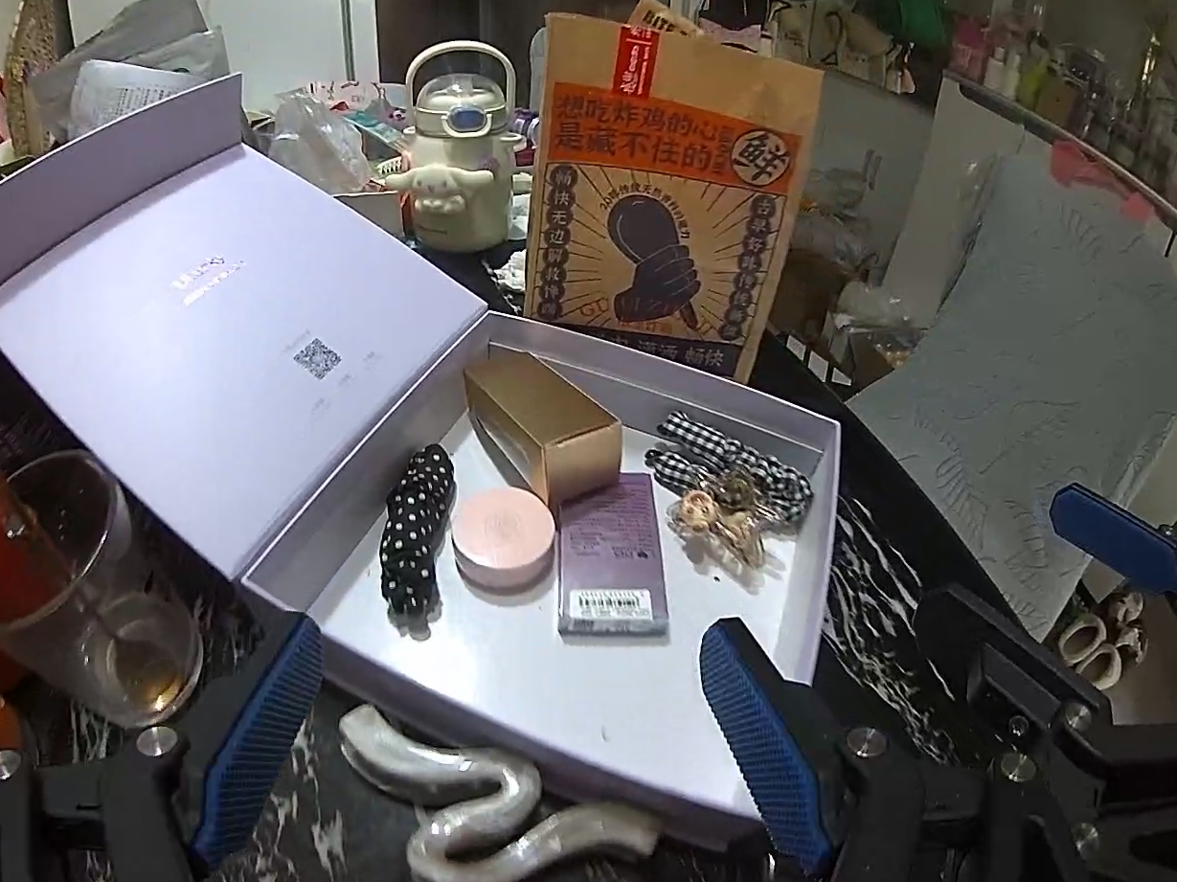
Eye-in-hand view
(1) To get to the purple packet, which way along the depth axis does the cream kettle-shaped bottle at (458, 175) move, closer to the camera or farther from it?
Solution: Closer.
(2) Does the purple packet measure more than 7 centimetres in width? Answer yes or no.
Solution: No.
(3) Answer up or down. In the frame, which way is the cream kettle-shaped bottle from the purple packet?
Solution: Up.
